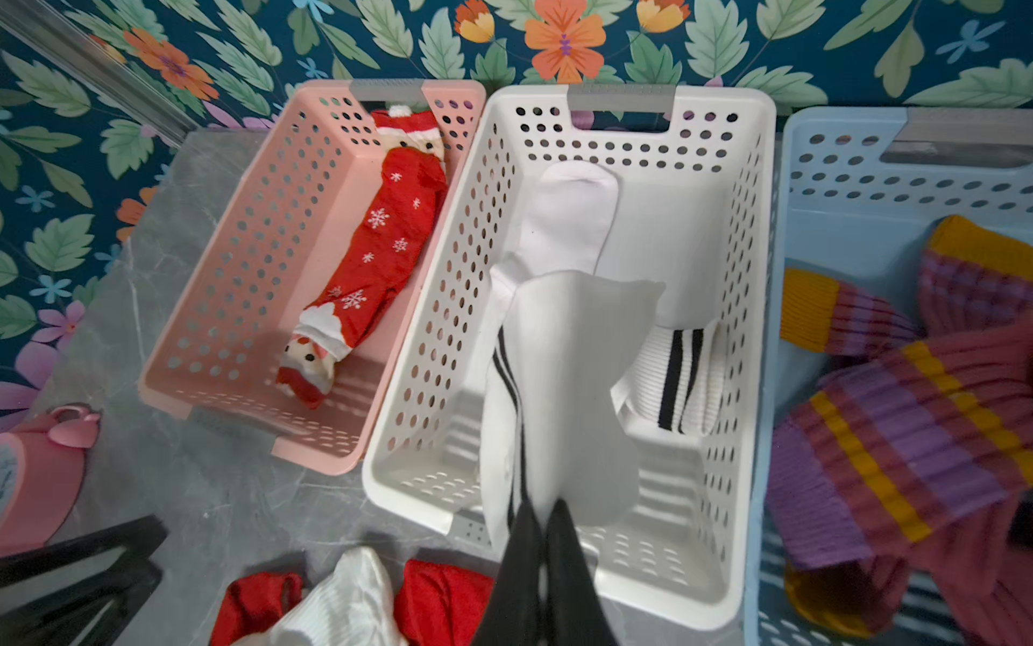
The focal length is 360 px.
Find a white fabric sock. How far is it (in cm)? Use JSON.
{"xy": [346, 613], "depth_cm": 25.3}
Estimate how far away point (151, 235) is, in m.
0.46
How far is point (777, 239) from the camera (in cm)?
21.1
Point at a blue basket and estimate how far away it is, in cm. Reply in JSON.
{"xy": [862, 207], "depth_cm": 27.6}
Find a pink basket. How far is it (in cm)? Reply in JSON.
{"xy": [310, 182], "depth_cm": 36.9}
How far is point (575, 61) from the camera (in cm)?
31.2
